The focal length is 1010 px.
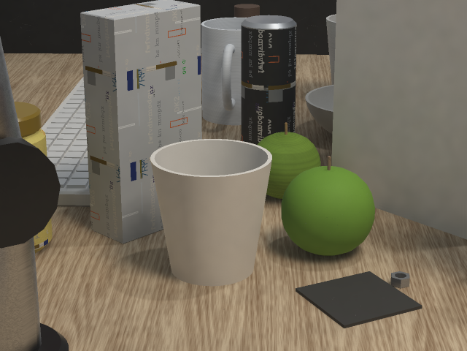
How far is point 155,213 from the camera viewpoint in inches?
31.90

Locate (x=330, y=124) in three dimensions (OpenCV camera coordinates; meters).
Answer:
(0.098, -0.051, 1.020)

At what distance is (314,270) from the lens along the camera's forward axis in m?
0.746

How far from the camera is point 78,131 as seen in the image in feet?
3.365

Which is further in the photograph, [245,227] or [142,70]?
[142,70]

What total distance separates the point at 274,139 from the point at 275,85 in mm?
106

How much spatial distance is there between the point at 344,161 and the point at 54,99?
1.503ft

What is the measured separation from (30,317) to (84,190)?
0.324 meters

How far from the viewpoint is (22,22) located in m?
1.434

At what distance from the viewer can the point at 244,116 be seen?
984mm

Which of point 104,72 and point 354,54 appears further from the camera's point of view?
point 354,54

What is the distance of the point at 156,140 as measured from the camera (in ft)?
2.601

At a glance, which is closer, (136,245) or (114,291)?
(114,291)

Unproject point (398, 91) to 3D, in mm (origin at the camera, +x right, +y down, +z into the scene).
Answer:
(133, -68, 820)

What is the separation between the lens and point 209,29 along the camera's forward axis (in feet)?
3.551

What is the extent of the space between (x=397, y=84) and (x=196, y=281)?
238 millimetres

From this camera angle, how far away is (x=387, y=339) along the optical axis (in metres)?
0.647

